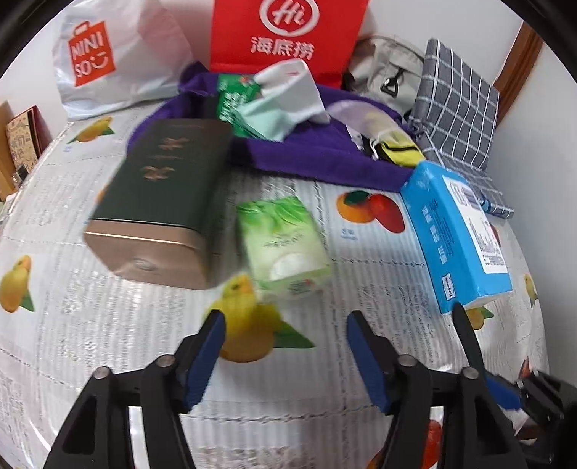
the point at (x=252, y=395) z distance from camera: 0.12 meters
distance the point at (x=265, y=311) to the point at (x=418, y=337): 0.13 meters
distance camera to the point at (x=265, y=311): 0.16 meters
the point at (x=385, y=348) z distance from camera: 0.08 meters
